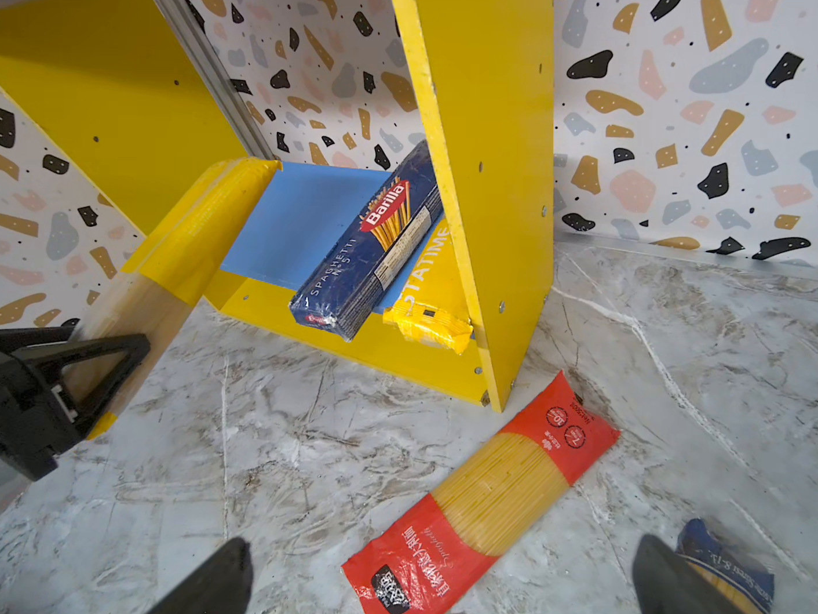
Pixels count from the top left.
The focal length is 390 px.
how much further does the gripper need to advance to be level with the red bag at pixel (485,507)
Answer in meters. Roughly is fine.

0.20 meters.

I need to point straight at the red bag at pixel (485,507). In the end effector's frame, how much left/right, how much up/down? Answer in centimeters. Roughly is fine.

Right by 4 centimeters / down by 22 centimeters.

